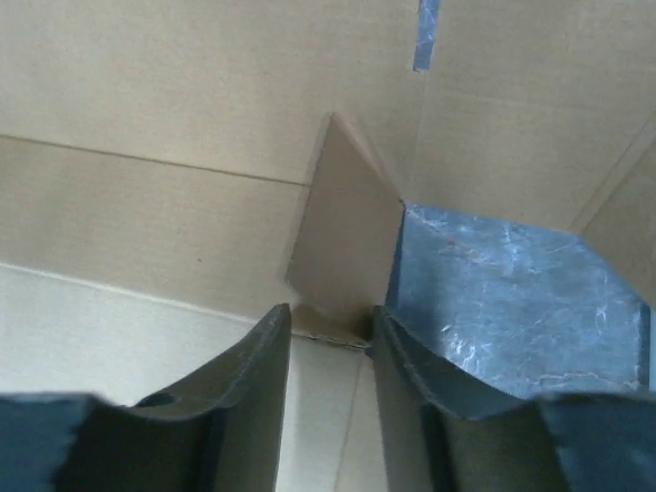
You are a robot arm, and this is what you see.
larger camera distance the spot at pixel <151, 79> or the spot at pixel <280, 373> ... the spot at pixel <151, 79>
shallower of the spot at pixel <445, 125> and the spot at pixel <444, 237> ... the spot at pixel <445, 125>
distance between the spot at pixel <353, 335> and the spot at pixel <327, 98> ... 8.0 centimeters
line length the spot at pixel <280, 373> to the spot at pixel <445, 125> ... 9.0 centimeters
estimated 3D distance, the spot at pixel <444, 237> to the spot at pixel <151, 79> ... 12.0 centimeters
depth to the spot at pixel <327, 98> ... 13.9 centimeters
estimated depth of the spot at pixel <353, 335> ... 15.5 centimeters
